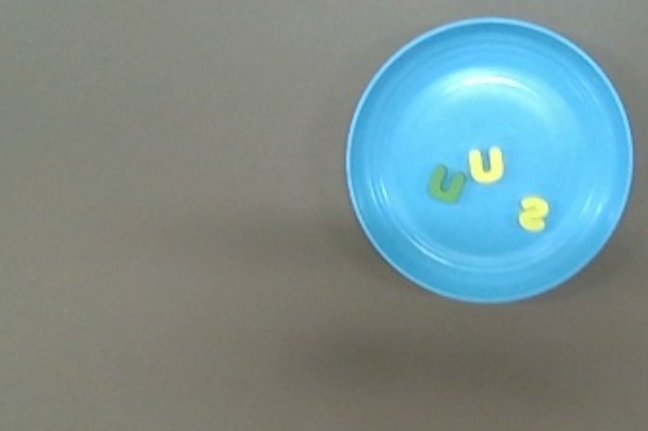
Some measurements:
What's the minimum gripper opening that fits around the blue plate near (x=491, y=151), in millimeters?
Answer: 196 mm.
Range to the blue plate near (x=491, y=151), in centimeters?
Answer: 53.1 cm.
